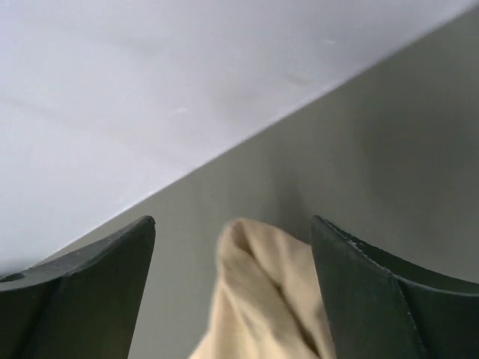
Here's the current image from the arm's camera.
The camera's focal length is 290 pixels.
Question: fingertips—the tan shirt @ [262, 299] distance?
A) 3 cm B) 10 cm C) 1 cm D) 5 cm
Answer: D) 5 cm

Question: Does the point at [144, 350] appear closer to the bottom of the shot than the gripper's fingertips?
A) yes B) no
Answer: A) yes

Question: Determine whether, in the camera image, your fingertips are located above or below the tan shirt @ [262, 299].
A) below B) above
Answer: B) above

